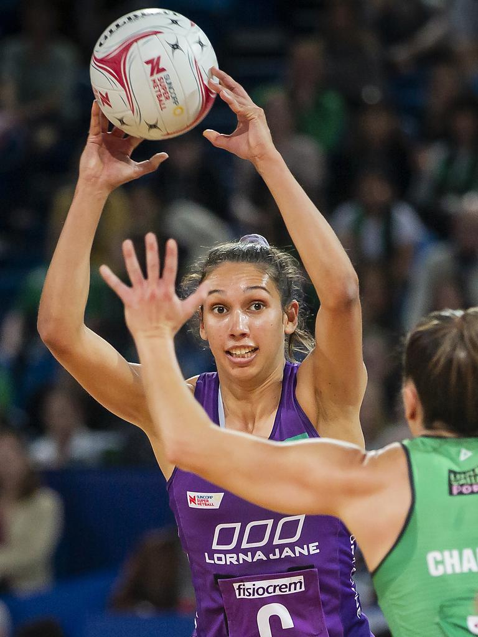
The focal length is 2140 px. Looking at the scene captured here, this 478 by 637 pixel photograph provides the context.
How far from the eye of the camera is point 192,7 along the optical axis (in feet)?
69.2

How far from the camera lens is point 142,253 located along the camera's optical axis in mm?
13984

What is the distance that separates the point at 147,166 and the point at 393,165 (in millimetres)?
9325

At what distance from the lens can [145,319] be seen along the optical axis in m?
4.82

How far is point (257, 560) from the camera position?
20.1ft

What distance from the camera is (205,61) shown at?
6.91 metres

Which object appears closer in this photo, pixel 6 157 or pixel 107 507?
pixel 107 507

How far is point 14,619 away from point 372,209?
15.2ft

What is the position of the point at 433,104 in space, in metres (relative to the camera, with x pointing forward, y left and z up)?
(17.11, -1.55, 1.71)

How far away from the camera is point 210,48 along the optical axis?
706 cm

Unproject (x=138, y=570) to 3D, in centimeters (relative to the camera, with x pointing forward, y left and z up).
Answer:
(1183, 56, -139)

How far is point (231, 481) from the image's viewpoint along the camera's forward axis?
15.6ft

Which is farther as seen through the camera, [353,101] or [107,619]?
[353,101]

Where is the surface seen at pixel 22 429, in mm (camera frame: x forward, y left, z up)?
(15352, 1555, -796)

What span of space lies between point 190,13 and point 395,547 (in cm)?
1673

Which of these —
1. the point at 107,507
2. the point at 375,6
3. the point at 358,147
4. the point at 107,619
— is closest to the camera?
the point at 107,619

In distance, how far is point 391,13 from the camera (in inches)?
770

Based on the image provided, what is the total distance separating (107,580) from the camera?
40.2 ft

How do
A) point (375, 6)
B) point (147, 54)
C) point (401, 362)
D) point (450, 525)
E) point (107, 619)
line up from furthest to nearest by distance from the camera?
point (375, 6) → point (107, 619) → point (147, 54) → point (401, 362) → point (450, 525)

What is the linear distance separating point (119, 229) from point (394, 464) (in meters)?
11.8

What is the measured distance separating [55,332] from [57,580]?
7.67m

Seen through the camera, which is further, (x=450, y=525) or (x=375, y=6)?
(x=375, y=6)

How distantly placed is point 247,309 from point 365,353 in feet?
23.1
